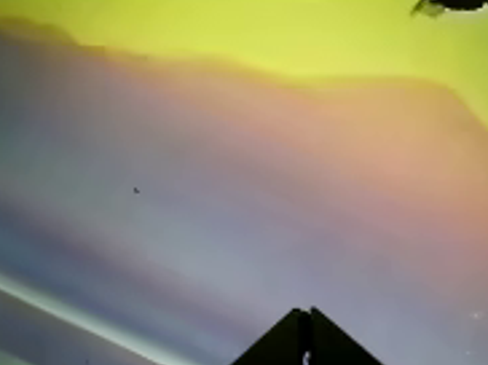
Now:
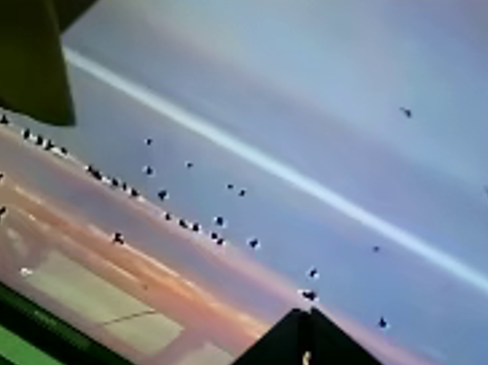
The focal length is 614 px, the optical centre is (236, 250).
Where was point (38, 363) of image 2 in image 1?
out of view
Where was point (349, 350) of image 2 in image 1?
on the gripper
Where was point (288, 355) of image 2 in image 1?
on the gripper
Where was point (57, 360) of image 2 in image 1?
out of view
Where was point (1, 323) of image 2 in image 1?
out of view
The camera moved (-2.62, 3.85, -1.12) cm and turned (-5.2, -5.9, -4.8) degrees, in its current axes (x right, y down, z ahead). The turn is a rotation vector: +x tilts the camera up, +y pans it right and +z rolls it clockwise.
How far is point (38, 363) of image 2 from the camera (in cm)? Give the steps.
In image 1: out of view, so can't triangulate
Estimated depth ≈ 53.9 cm
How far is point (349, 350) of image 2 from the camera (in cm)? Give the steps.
In image 1: it moves with the camera, so can't triangulate
Estimated depth ≈ 13.8 cm
